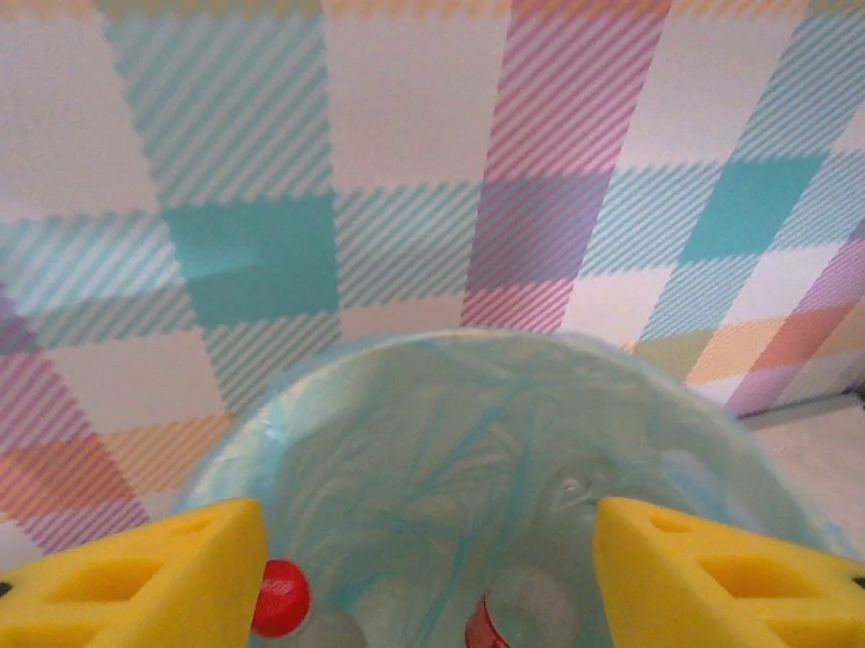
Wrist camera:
Give me the in-plane correction for aiming the gripper at the small red cap.
A: 6.2cm left; 13.8cm down
B: 6.2cm right; 13.8cm up
C: 6.2cm left; 13.8cm up
D: 6.2cm right; 13.8cm down
Answer: A
How far forward is the small red cap, measured from the fingertips along where the gripper points?
A: 8.7cm
B: 16.9cm
C: 4.4cm
D: 32.9cm
Answer: A
